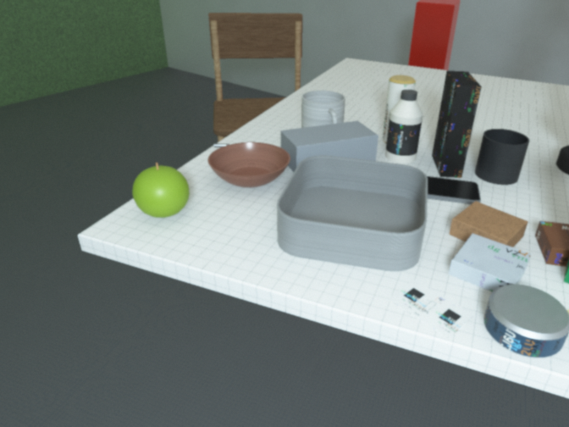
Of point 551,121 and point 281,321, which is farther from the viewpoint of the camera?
point 281,321

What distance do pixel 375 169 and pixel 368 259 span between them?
0.675 feet

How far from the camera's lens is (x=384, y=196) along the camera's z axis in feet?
2.48

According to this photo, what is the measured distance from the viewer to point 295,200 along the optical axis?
28.86 inches

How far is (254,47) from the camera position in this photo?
2157mm

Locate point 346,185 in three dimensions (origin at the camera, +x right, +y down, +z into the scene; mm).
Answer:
(106, -47, 774)

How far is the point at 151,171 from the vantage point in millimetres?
678

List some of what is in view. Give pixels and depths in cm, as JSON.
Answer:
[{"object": "mug", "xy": [501, 156], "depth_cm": 77.0}, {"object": "box", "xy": [455, 123], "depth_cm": 76.6}]

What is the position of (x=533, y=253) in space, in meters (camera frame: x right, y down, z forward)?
(0.349, 0.056, 0.621)

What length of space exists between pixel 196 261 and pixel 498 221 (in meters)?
0.42

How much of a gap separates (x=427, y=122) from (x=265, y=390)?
901 mm

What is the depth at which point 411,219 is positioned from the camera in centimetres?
69.3

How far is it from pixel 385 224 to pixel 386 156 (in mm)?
250

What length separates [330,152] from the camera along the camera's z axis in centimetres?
82.6

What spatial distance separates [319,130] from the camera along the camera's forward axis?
2.820 ft

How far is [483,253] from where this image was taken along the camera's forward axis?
58.3cm

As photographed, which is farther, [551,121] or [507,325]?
[551,121]
